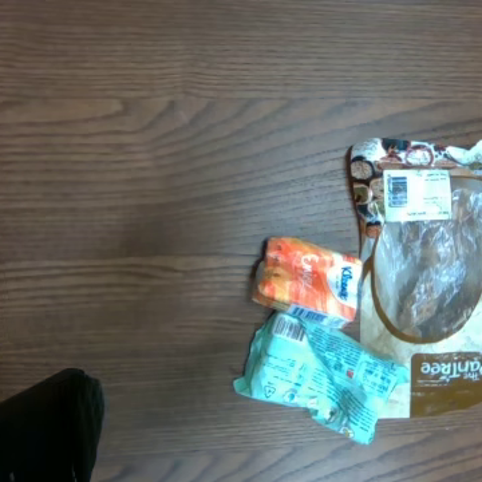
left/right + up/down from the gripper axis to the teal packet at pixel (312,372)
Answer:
0.3 in to the right / 6.6 in down
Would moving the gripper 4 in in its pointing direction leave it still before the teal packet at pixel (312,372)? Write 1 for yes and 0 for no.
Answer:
1
